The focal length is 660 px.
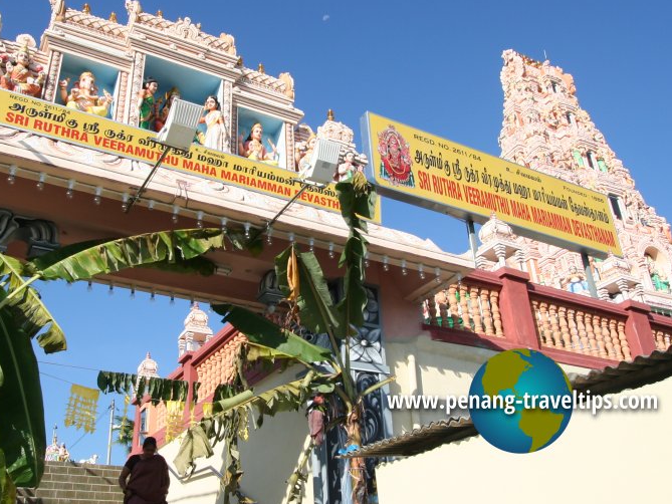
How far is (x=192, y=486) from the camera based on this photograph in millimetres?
8861

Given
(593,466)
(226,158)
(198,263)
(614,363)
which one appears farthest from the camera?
(614,363)

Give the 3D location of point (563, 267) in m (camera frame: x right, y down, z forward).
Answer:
(8.18, 0.56, 24.40)

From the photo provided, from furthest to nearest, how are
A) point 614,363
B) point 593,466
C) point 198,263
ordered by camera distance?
point 614,363 > point 198,263 > point 593,466

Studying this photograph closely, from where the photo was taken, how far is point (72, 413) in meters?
8.15

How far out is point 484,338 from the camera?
7832 mm

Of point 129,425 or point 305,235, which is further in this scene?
point 129,425

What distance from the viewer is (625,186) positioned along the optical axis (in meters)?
27.2

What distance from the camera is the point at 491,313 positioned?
26.9ft

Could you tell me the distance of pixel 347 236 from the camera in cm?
682

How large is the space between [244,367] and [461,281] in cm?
333

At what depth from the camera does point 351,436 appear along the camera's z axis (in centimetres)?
525

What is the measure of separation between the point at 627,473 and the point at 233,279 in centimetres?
495

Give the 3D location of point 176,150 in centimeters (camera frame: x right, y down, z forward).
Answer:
(-141, -90, 572)

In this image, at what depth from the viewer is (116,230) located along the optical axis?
6.39m

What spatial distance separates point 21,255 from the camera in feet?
22.0

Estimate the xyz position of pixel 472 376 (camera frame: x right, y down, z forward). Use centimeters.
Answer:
(155, 142, 762)

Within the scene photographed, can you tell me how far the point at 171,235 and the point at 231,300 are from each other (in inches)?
102

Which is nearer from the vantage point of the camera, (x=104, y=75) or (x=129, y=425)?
(x=104, y=75)

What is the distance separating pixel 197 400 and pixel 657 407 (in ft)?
23.9

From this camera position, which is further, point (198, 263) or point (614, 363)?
point (614, 363)

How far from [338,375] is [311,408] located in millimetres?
572

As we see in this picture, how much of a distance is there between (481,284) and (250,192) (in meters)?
3.25
